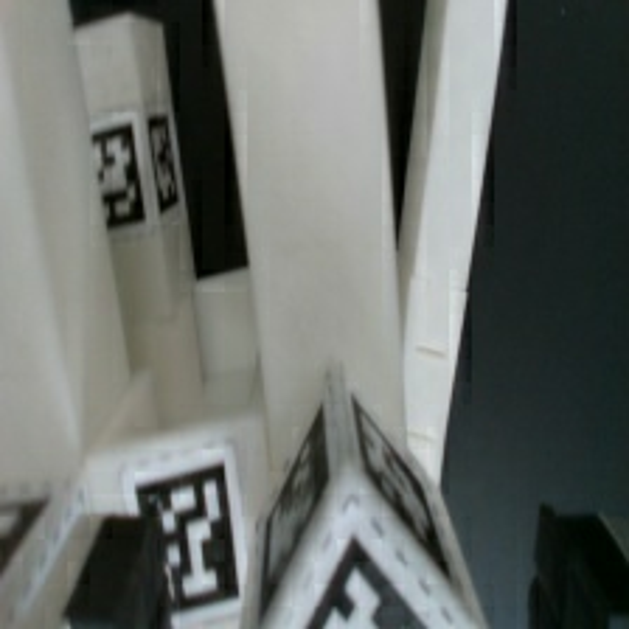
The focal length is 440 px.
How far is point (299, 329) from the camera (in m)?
0.10
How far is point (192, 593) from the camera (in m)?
0.11
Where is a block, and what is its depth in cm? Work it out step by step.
Pixel: (310, 116)
Edges: (249, 236), (392, 224)
Size in pixels = sqrt((392 - 249)**2 + (236 - 224)**2) = 144 px
Actual size ~ 3.0 cm
Depth = focal length * actual size / size in pixels = 440 * 3.0 / 144 = 9.2 cm
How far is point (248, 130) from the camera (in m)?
0.09
